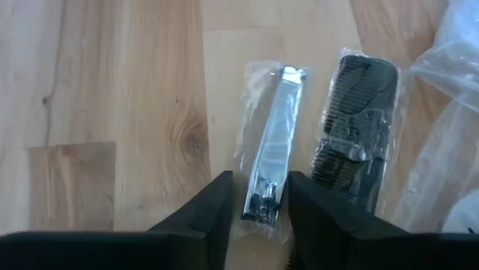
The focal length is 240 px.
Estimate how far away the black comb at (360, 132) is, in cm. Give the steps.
Actual size ≈ 3.2 cm
Endpoints: (323, 124), (388, 138)
Apparent size = √((388 - 323)² + (138 - 124)²) = 66 px
Distance = focal length × actual size / apparent size = 240 × 3.2 / 66 = 11.6 cm
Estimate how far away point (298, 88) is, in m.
0.121
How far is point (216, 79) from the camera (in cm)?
12.5
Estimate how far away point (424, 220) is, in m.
0.106
